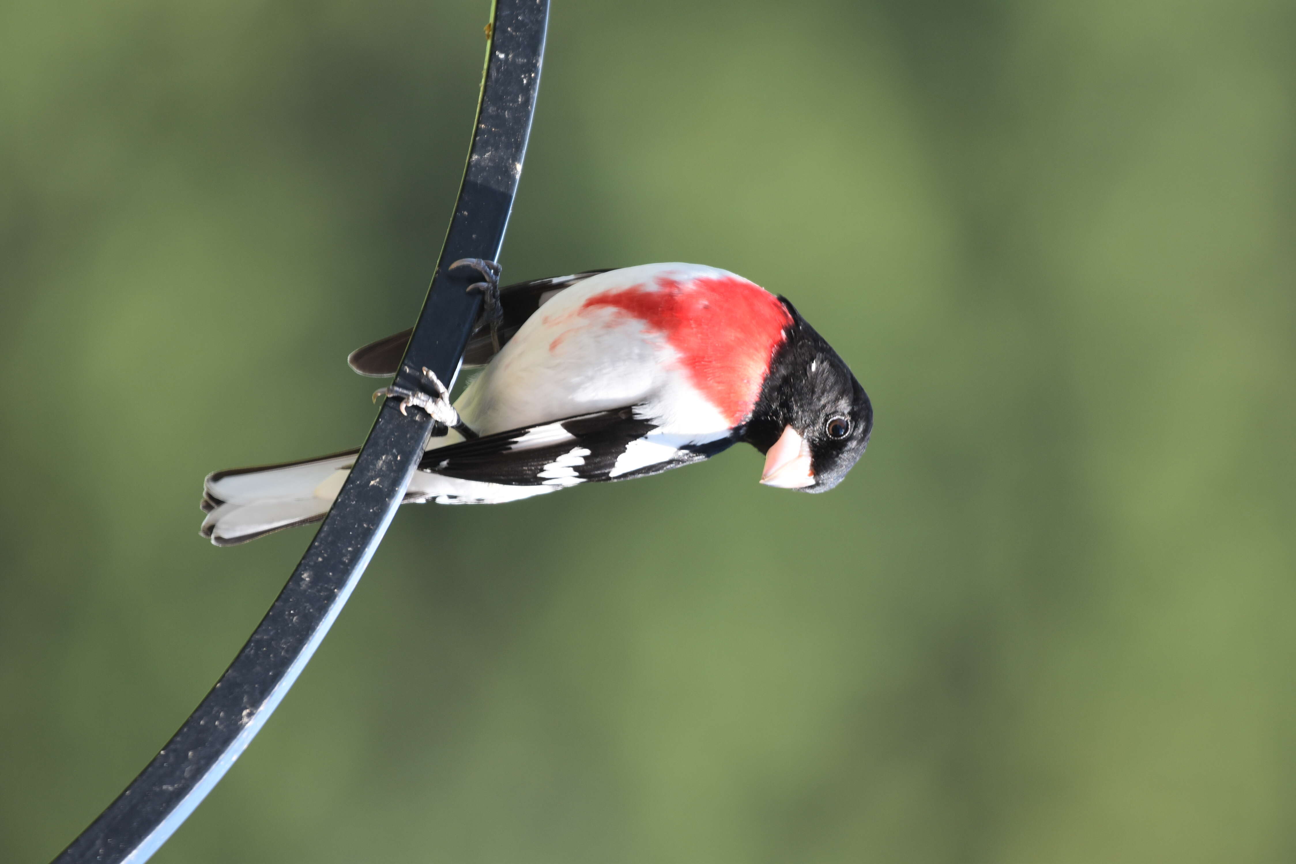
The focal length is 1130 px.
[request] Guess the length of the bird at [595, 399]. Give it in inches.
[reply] 6.8 in
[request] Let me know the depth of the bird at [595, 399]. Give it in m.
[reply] 0.298 m
